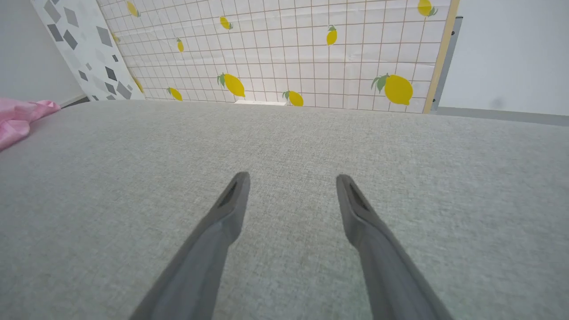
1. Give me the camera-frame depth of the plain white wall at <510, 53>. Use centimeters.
The range from the camera to the plain white wall at <510, 53> is 63.5 centimeters.
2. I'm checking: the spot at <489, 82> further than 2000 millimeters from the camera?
no
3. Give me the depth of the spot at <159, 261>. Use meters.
Measured from the camera, the spot at <159, 261> is 0.115 meters away.
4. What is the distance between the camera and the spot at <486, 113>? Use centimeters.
The distance from the camera to the spot at <486, 113> is 75.6 centimeters.
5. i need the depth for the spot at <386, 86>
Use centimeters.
The distance between the lens and the spot at <386, 86> is 66.5 centimeters.
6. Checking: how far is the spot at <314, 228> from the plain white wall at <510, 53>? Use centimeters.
Straight-line distance, the spot at <314, 228> to the plain white wall at <510, 53>: 92.3 centimeters.
